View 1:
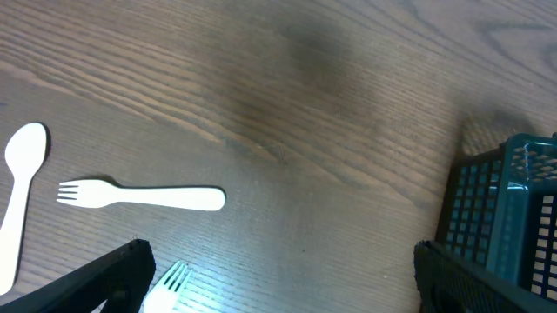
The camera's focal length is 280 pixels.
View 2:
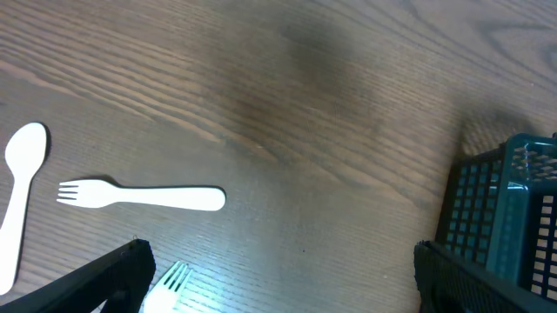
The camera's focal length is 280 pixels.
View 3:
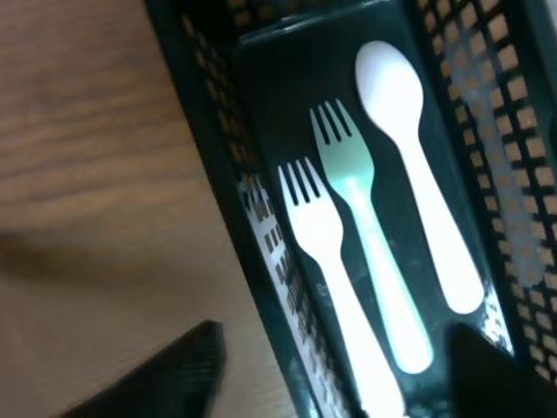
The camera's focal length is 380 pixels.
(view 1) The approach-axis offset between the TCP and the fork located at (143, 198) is 163 millimeters.
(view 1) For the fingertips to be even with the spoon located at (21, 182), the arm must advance 160 millimeters.
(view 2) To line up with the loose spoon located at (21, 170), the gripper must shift left.
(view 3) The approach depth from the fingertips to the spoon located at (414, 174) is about 126 millimeters.
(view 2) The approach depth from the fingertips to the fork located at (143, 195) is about 164 millimeters.
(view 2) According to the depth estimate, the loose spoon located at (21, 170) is 271 millimeters from the camera.
